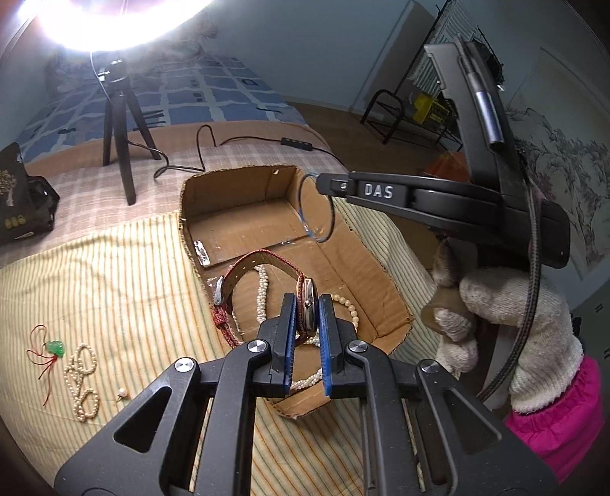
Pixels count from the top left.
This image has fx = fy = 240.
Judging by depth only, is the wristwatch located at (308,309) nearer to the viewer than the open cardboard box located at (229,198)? yes
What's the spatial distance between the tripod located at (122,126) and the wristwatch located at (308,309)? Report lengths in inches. ~12.6 inches
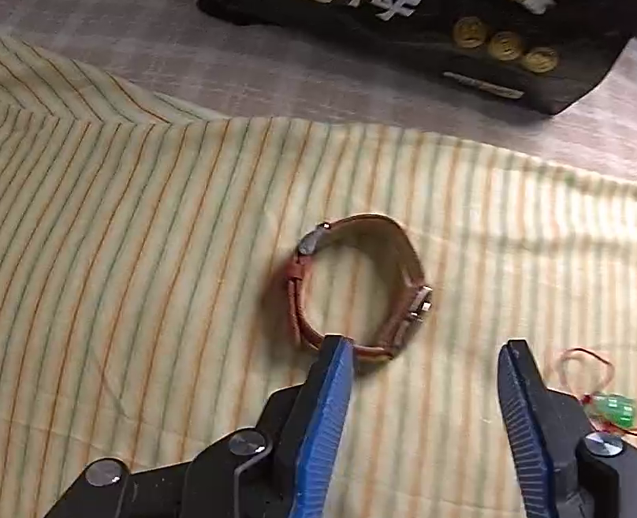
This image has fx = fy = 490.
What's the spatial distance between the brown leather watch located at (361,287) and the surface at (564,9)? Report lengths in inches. ~6.5 inches
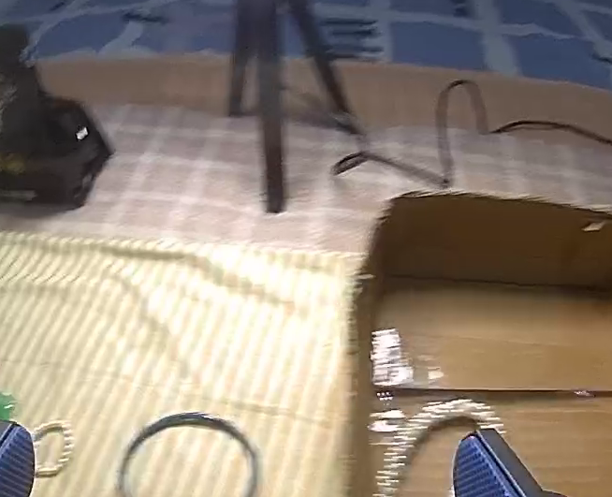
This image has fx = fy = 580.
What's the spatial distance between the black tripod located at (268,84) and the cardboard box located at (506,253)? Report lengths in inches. ~7.5 inches
